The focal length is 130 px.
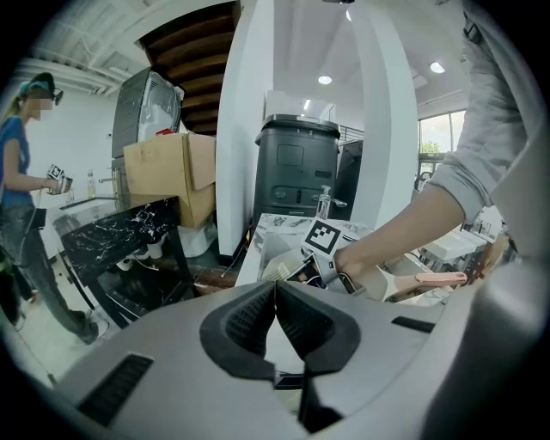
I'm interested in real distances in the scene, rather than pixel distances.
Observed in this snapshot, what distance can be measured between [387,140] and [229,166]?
849mm

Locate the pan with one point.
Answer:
(403, 284)

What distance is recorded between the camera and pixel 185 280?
0.674 m

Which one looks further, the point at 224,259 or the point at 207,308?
the point at 224,259

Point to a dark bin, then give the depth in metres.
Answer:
[296,168], 0.786 metres

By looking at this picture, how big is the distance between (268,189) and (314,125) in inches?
19.48

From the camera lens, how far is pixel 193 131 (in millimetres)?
2003

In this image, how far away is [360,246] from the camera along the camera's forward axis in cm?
21.6

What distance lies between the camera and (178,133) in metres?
0.432

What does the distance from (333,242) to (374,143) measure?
0.720 meters

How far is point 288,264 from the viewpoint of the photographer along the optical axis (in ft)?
1.395

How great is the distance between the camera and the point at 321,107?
135.90 inches

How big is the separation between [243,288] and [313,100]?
5296 millimetres

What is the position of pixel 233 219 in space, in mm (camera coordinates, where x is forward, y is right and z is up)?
(861, -281, -17)

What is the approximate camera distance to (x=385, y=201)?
0.517 metres

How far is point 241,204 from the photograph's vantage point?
3.236 ft

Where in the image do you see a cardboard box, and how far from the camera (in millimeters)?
(168, 172), 503 millimeters

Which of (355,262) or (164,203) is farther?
(164,203)

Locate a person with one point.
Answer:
(17, 172)

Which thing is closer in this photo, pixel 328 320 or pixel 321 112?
pixel 328 320

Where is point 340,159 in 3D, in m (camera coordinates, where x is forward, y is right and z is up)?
(1.100, 0.628, 0.550)
